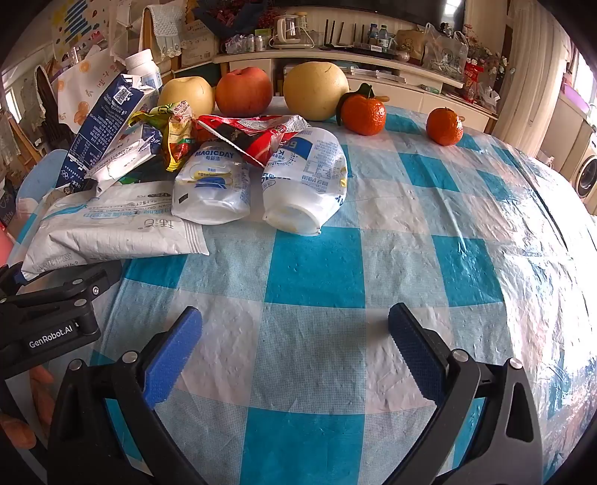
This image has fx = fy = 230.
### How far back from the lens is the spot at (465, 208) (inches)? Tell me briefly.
The spot at (465, 208) sits 6.4 inches from the camera.

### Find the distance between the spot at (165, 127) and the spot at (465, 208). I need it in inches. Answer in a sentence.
The vector from the spot at (165, 127) to the spot at (465, 208) has a length of 10.9 inches.

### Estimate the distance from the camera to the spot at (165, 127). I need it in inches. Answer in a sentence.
The distance between the lens and the spot at (165, 127) is 6.3 inches.

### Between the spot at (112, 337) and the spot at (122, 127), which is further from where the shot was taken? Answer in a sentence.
In terms of distance to the camera, between the spot at (122, 127) and the spot at (112, 337) the larger belongs to the spot at (122, 127).

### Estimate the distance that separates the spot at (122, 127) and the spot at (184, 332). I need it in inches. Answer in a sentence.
Going straight from the spot at (122, 127) to the spot at (184, 332) covers 6.7 inches.

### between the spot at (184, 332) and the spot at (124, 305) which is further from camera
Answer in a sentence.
Between the spot at (184, 332) and the spot at (124, 305), the one lying at greater depth is the spot at (124, 305).

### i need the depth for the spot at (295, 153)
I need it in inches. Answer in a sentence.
The camera is separated from the spot at (295, 153) by 6.4 inches.

